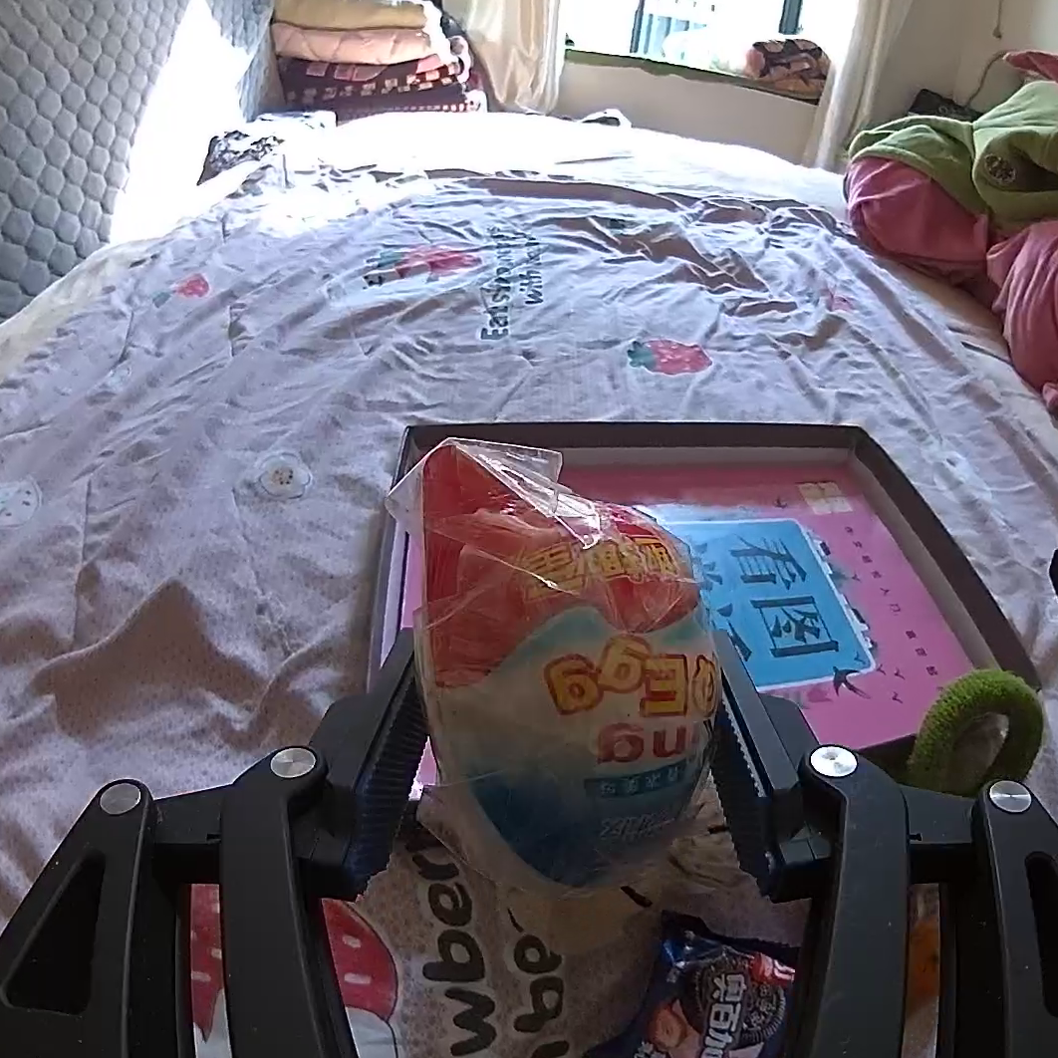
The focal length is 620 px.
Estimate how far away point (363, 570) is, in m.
0.293
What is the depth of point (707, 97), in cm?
241.0
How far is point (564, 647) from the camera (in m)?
0.082
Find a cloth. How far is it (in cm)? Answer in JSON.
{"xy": [317, 46], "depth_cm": 132.4}
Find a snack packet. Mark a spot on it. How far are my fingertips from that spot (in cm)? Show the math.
Where the fingertips would meet: pixel (569, 645), depth ≈ 13.1 cm
Snack packet: pixel (566, 661), depth ≈ 8.1 cm
Forward = object depth − fingertip depth = 8.1 − 13.1 = -5.0 cm
Right of the fingertips ≈ 0.0 cm
Down from the fingertips ≈ -1.1 cm
Distance = √(forward² + right² + down²) = √((-5.0)² + 0.0² + (-1.1)²) = 5.1 cm
